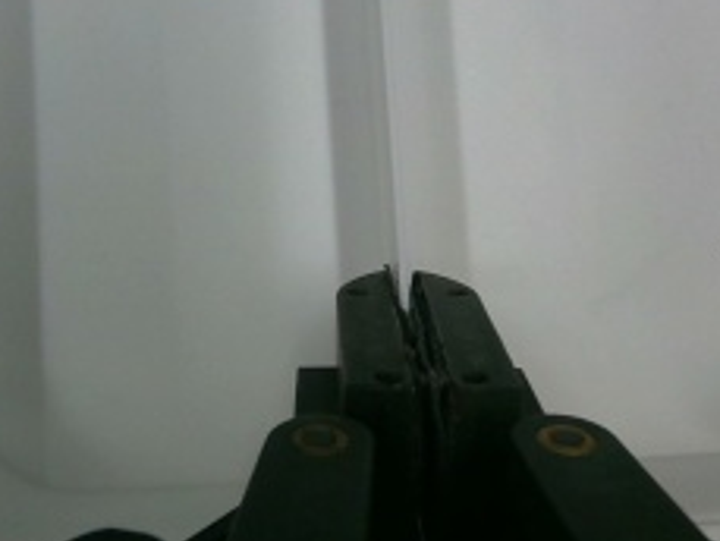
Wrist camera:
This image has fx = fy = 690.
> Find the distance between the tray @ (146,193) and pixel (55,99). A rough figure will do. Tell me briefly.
Looks like 0.04 m.
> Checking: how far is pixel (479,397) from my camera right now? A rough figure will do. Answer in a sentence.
The camera is 0.08 m from pixel (479,397).
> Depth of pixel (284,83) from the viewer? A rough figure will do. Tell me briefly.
0.19 m, roughly.
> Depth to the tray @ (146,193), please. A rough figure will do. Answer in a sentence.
That's 0.19 m.
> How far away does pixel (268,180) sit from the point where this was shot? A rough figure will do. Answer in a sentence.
I'd say 0.19 m.
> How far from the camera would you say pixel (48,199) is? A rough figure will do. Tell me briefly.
Estimated at 0.18 m.
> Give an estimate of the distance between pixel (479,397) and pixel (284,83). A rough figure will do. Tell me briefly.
Around 0.13 m.
